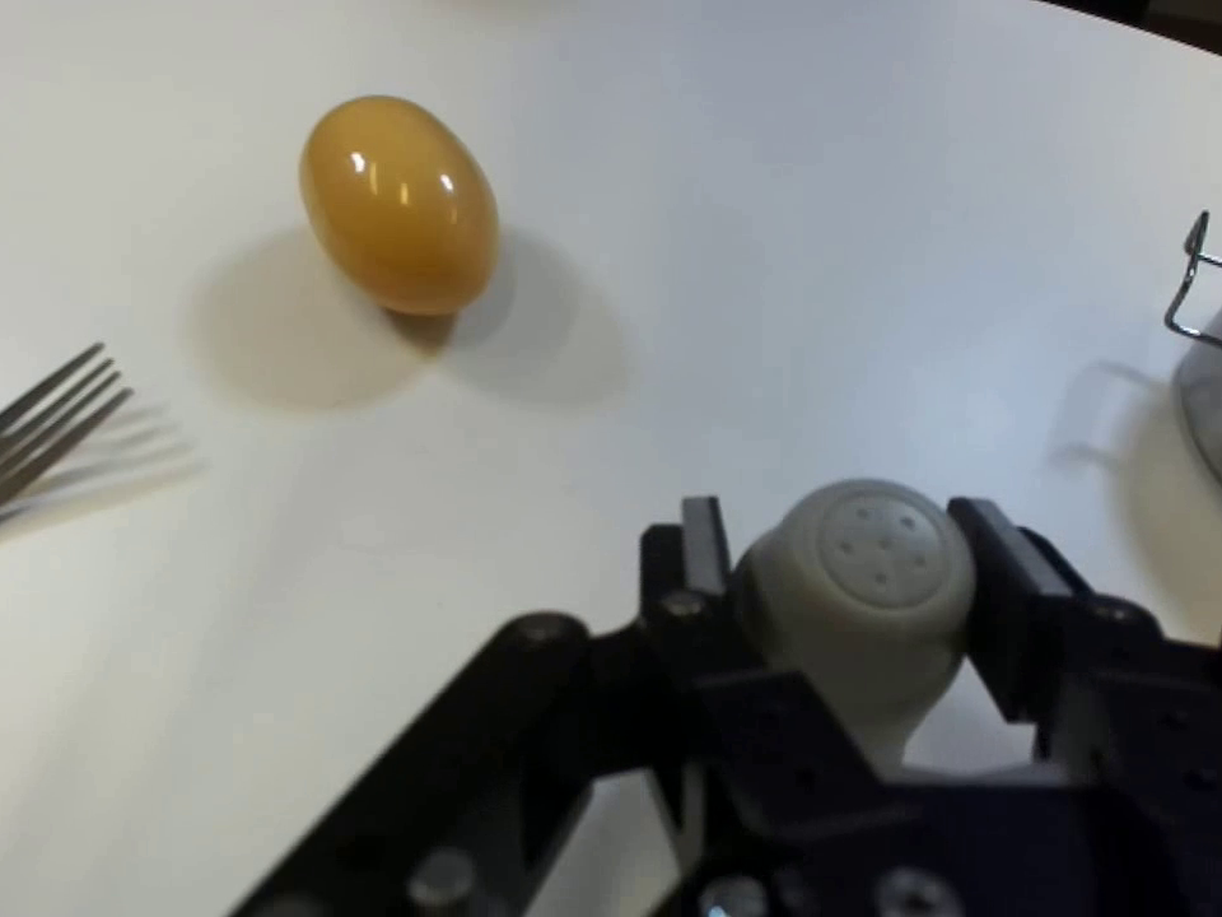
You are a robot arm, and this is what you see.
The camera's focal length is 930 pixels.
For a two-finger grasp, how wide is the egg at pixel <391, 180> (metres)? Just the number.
0.06
